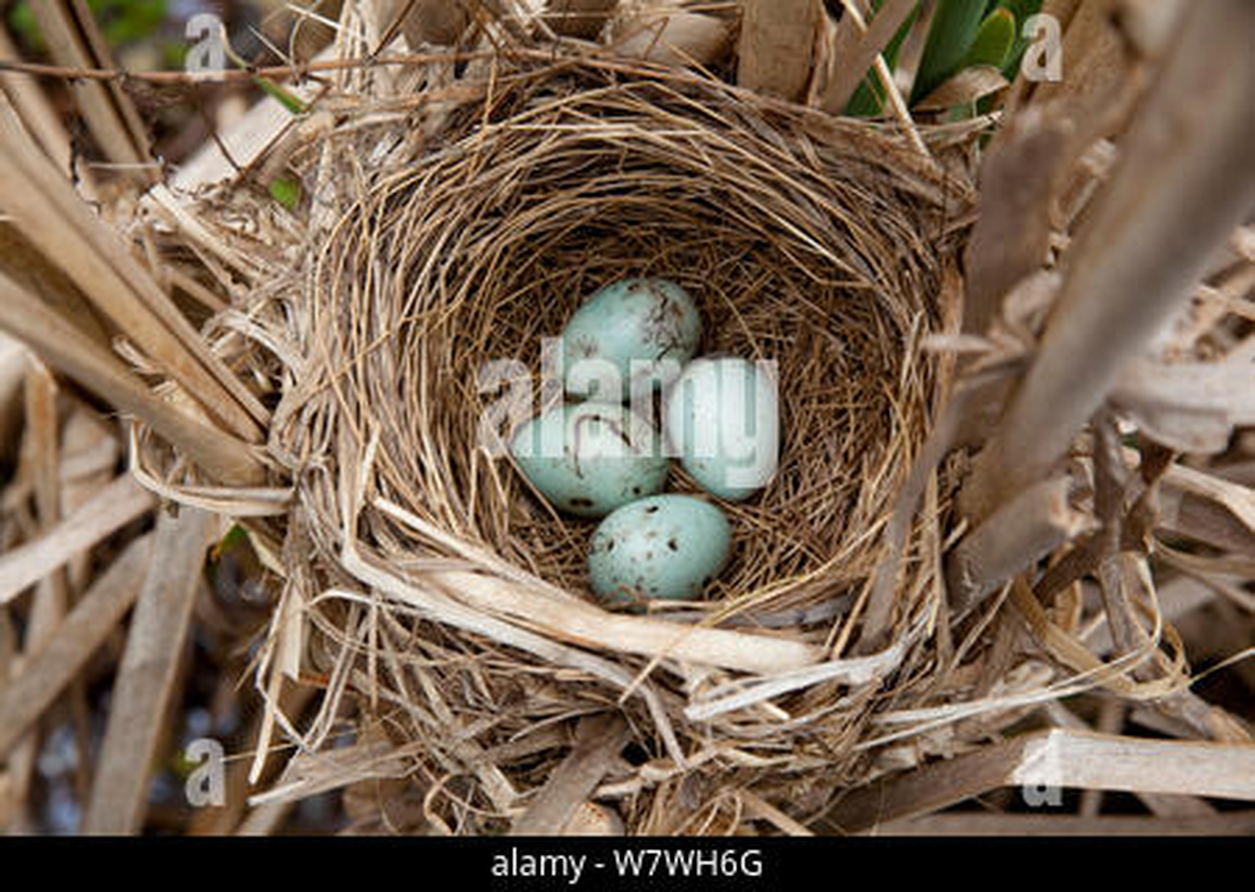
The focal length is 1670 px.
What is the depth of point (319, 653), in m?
0.251
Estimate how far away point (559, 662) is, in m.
0.224
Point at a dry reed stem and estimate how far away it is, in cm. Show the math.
Position in the image: (149, 675)
Endpoints: (107, 834), (191, 508)
Apparent size = √((191 − 107)² + (834 − 508)²) = 337 px
Physical size ≈ 5.6 cm
Distance = focal length × physical size ÷ apparent size = 1670 × 5.6 ÷ 337 = 27.8 cm
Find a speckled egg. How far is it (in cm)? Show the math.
Position in the image: (589, 458)
Endpoints: (511, 450), (667, 466)
Apparent size = √((667 − 511)² + (466 − 450)²) = 157 px
Physical size ≈ 2.6 cm
Distance = focal length × physical size ÷ apparent size = 1670 × 2.6 ÷ 157 = 27.7 cm
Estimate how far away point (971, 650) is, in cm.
23.7
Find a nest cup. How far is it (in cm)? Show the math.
Position in the image: (517, 561)
Endpoints: (612, 65), (628, 823)
Apparent size = √((628 − 612)² + (823 − 65)²) = 758 px
Physical size ≈ 11.3 cm
Distance = focal length × physical size ÷ apparent size = 1670 × 11.3 ÷ 758 = 24.9 cm
